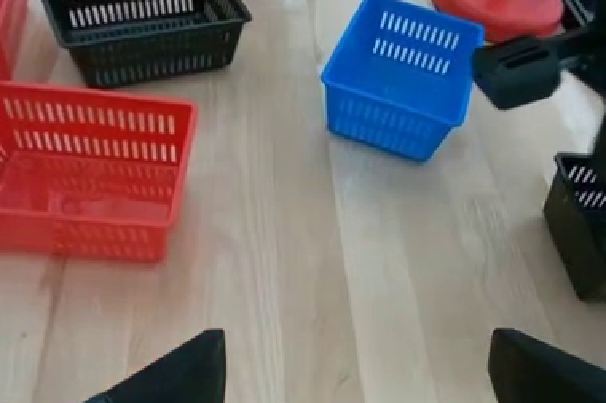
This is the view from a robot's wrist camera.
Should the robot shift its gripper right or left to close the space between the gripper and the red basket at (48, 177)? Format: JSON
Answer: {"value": "left"}
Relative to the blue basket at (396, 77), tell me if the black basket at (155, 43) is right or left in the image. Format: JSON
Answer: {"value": "left"}
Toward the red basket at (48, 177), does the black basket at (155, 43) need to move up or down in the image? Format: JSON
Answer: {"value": "down"}
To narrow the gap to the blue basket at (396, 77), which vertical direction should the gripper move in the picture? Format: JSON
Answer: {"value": "up"}
